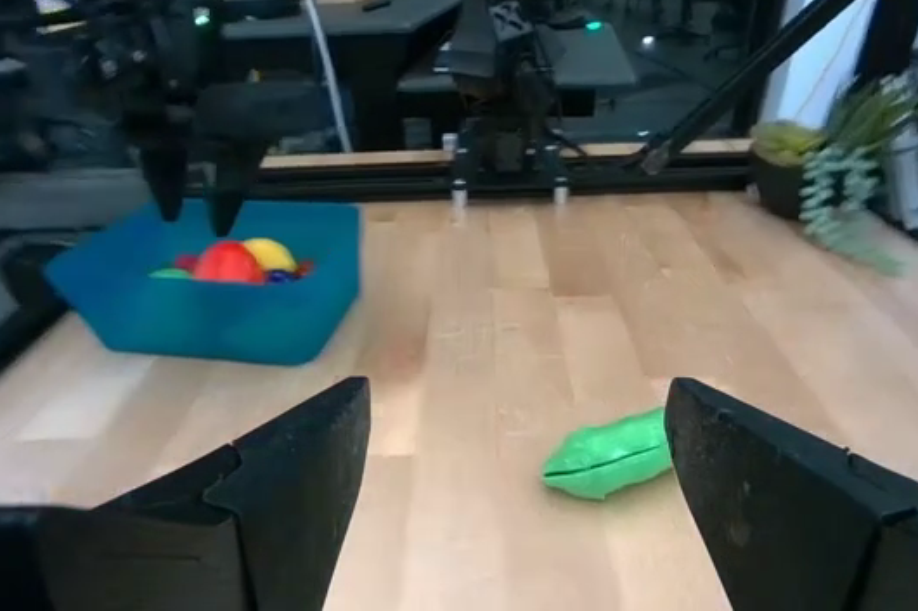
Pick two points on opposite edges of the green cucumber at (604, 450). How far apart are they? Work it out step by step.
Actual size: about 3.1 cm
Endpoints: (597, 425), (616, 490)
Size in the image = sqrt((616 - 597)^2 + (490 - 425)^2) = 68 px
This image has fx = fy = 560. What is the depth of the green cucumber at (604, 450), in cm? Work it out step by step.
Distance from the camera = focal length * actual size / size in the image = 560 * 3.1 / 68 = 25.5 cm
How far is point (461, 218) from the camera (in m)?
0.56
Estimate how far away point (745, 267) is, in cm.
45.8
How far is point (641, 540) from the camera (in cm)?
25.2
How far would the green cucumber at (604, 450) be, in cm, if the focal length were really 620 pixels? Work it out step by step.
Distance from the camera = focal length * actual size / size in the image = 620 * 3.1 / 68 = 28.3 cm
